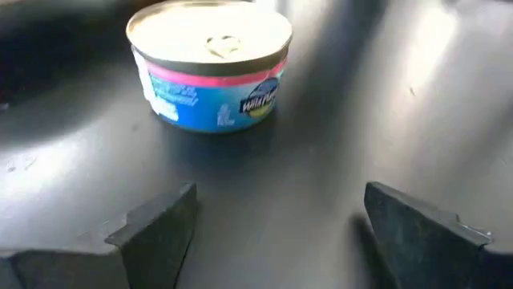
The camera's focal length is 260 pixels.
the loose tin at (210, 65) left/right from fingers: 3 cm to the left
the loose tin forward separation from the fingertips along the approach axis: 2 cm
